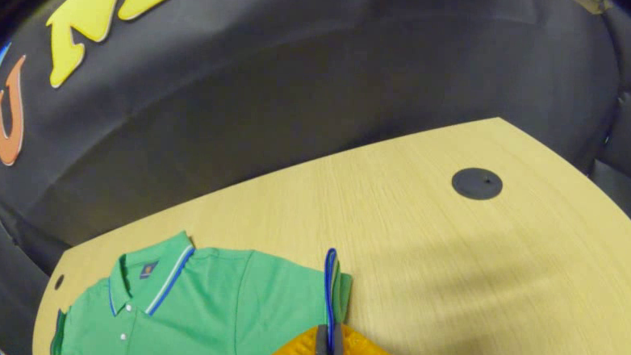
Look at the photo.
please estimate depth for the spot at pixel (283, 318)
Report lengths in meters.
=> Around 0.167 m.
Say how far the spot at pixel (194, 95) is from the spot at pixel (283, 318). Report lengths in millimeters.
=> Around 306 mm.
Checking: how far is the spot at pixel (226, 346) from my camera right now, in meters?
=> Around 0.152 m.
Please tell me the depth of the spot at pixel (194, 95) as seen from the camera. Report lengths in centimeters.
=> Around 29.7 cm.
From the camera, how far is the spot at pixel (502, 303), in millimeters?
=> Around 116 mm.
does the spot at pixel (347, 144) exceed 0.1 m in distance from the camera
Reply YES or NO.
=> YES.
